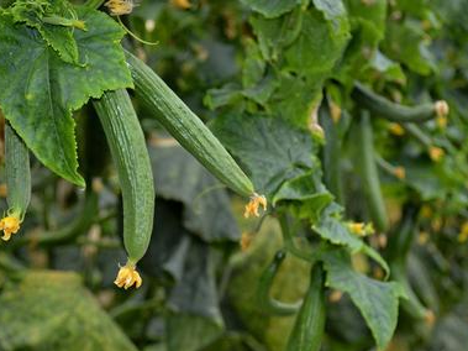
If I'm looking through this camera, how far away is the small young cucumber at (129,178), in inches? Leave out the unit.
42.2
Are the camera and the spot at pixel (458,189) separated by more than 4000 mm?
no
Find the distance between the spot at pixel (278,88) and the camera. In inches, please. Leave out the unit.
53.2
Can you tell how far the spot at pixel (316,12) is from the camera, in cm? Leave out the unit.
130.8
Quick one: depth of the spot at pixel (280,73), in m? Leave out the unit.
1.337
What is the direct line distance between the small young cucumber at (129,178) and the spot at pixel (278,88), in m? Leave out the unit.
0.312
